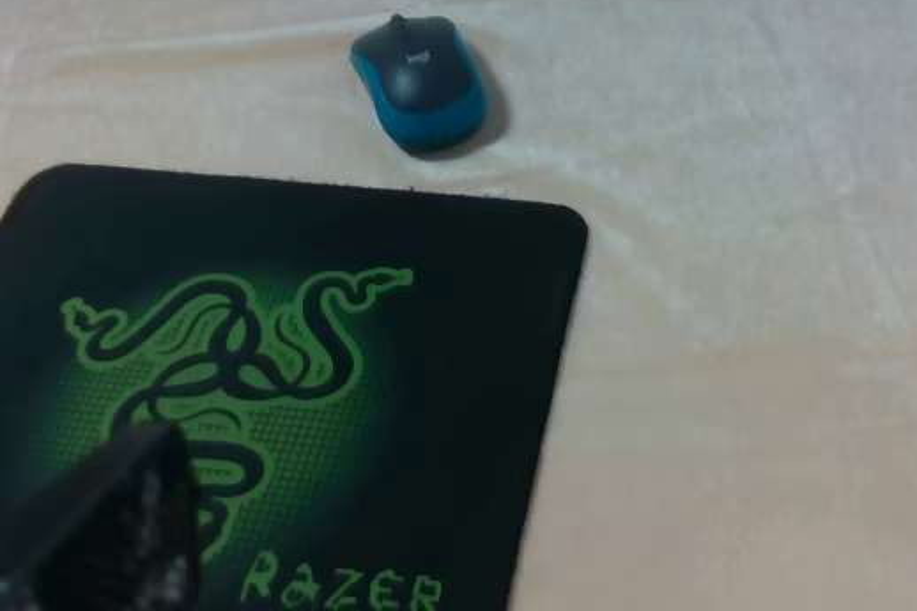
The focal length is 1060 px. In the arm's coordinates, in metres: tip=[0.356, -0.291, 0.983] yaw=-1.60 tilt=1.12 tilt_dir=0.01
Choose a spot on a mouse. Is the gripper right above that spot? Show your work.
Mouse: pixel (415, 64)
Where the gripper would land: below the image
Gap right in the image ~ -0.093 m
Gap up in the image ~ 0.339 m
Image right, in the arm's axes = (cos(yaw), sin(yaw)) = (cos(-1.60), sin(-1.60)) = (-0.029, -1.000)
Image up, in the arm's axes = (-sin(yaw), cos(yaw)) = (1.000, -0.029)
Move = gap right * image right + gap up * image up = -0.093 * (-0.029, -1.000) + 0.339 * (1.000, -0.029) = (0.342, 0.083) m
New position = tip + move = (0.356, -0.291) + (0.342, 0.083) = (0.698, -0.208) m
Length of the move = sqrt(0.342**2 + 0.083**2) = 0.352 m
Lined up (within 0.02 m)? 0.352 >= 0.02, so no
